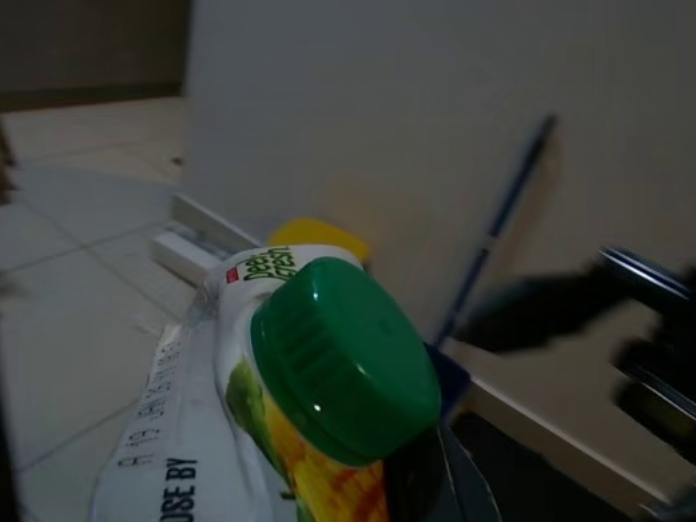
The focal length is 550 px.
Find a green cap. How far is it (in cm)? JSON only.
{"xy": [341, 359], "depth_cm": 6.5}
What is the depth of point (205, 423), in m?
0.07
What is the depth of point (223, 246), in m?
1.56
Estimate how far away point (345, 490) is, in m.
0.07
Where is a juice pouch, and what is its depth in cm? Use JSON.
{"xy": [293, 377], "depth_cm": 6.7}
